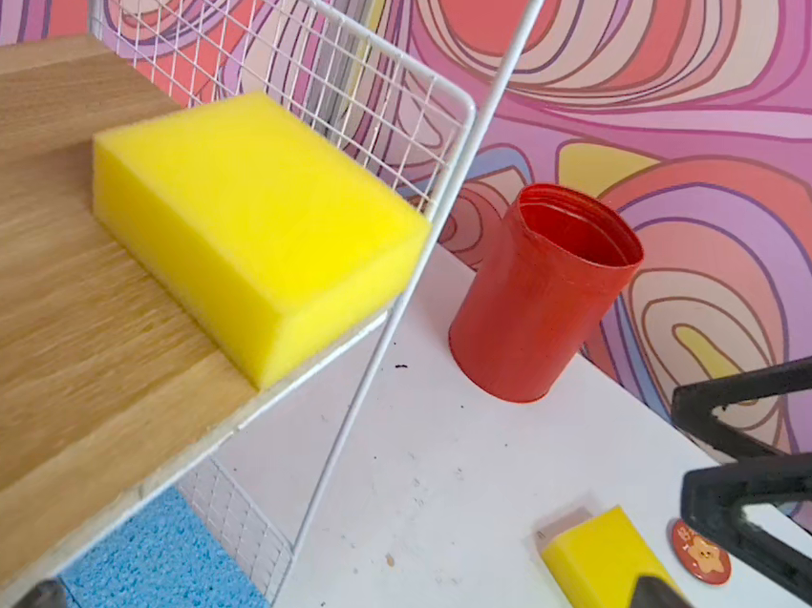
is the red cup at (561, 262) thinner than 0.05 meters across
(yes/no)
no
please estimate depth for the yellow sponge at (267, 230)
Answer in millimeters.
about 187 millimeters
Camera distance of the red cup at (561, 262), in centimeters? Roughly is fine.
about 49 centimeters
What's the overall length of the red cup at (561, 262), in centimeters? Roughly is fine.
about 18 centimeters
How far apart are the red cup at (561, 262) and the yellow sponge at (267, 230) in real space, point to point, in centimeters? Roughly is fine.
about 35 centimeters
